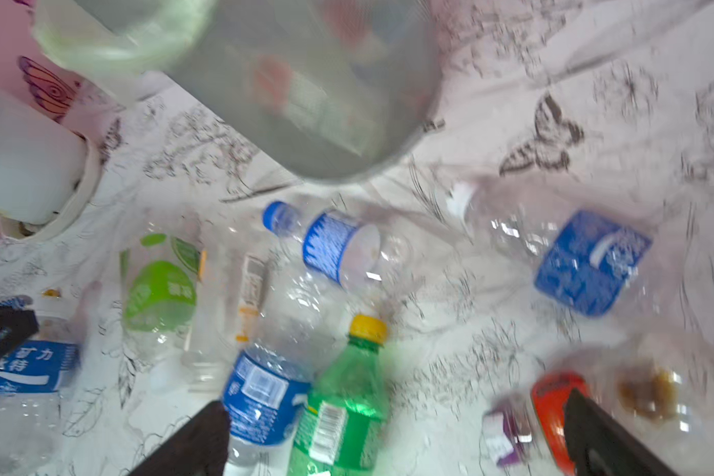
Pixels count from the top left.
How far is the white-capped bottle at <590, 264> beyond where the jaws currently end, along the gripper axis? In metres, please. Around 0.125 m.
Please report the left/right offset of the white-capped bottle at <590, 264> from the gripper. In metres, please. Right 0.122 m.
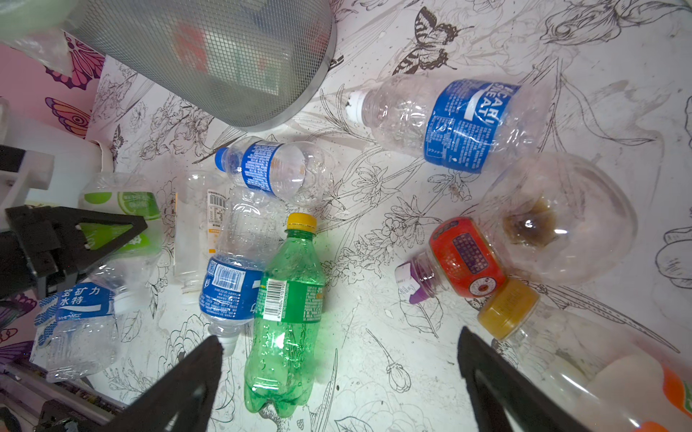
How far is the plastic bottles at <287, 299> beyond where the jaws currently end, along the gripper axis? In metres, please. Around 0.092 m.
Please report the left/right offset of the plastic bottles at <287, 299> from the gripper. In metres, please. Left 0.046 m.
